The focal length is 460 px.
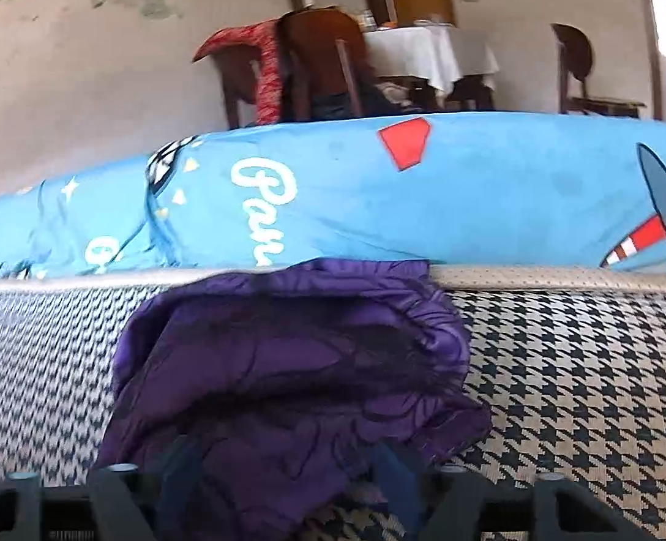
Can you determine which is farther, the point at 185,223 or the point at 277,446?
the point at 185,223

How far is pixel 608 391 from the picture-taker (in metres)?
0.29

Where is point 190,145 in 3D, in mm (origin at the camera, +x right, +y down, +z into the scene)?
(-187, -173, 582)

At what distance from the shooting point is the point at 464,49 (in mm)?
1933

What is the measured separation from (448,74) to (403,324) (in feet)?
5.80

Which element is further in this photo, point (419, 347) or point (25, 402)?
point (25, 402)

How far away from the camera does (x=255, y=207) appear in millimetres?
545

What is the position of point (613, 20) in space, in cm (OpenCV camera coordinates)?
(232.0, -213.0, 279.7)

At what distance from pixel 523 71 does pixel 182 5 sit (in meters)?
2.83

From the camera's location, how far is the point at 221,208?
55.8 cm

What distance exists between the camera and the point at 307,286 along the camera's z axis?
276 mm

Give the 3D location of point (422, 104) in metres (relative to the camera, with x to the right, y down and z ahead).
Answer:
(0.374, -0.683, 1.763)

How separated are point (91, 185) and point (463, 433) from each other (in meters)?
0.63

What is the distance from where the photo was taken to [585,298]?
405 millimetres

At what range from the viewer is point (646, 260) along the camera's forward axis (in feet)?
1.33

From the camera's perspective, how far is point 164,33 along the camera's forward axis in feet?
5.69

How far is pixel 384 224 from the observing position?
1.644ft

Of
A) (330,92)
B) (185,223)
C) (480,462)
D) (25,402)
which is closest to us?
(480,462)

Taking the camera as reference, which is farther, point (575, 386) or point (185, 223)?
point (185, 223)

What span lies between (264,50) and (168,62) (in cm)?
53.3

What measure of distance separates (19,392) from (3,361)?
108 mm

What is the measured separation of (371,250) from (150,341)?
0.29 m

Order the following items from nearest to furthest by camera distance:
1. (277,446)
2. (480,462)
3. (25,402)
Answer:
1. (277,446)
2. (480,462)
3. (25,402)
